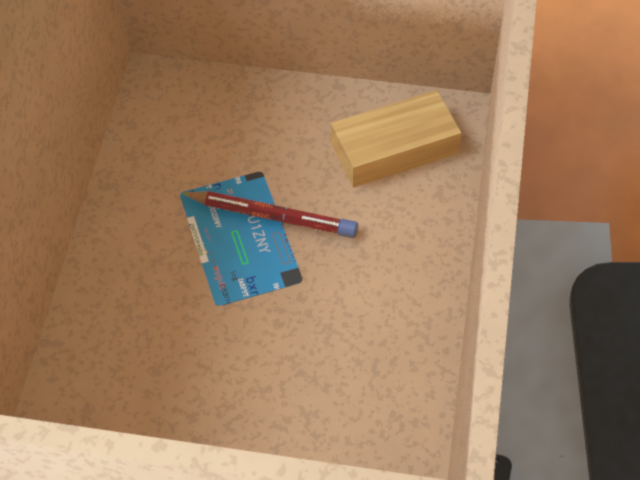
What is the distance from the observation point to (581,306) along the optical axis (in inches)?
28.15

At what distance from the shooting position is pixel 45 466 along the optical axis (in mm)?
462

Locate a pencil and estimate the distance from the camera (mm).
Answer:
(276, 213), 750 mm

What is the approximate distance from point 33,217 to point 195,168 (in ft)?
0.435

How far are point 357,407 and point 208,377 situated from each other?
0.086 metres

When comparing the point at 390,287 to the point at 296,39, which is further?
the point at 296,39

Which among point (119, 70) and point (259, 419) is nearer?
point (259, 419)

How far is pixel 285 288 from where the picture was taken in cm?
73.2

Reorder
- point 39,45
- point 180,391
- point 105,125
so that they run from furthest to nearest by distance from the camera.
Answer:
1. point 105,125
2. point 180,391
3. point 39,45

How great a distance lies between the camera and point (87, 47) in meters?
0.737

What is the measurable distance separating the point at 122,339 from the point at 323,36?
0.233 meters

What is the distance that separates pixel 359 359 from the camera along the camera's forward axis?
706mm

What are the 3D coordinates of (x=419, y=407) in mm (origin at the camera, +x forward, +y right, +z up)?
(689, 55, -93)

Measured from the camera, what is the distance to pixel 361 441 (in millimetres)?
678

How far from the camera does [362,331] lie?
71.6 cm

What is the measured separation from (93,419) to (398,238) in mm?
210

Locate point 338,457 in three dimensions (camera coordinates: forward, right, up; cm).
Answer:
(67.4, 1.0, -11.8)

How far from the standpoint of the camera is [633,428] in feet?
2.208
